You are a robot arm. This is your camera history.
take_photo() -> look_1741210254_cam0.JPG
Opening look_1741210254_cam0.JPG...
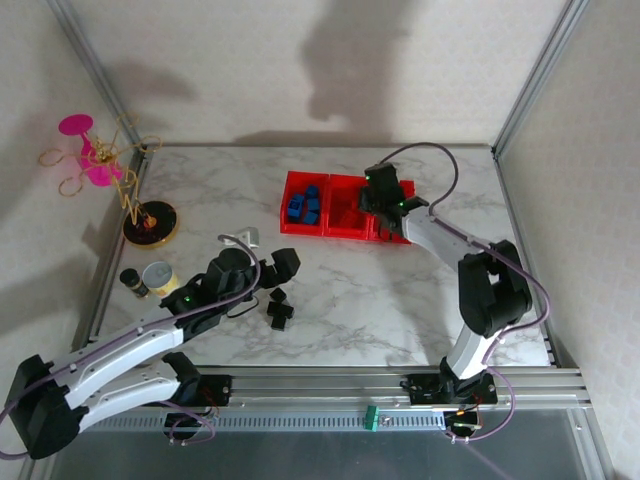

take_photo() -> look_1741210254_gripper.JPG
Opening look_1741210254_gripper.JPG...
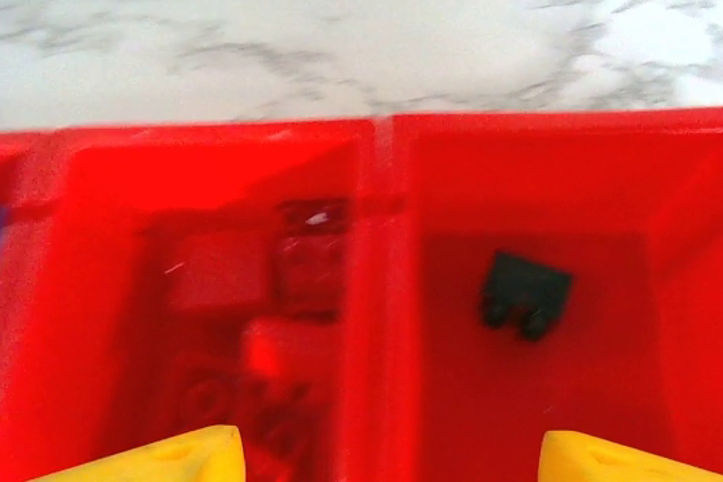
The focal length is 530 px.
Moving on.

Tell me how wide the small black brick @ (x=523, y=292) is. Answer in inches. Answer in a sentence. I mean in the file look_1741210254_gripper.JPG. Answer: It's about 1.2 inches across.
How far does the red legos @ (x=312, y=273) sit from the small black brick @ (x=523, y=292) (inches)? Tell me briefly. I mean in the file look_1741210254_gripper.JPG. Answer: Somewhere around 3.2 inches.
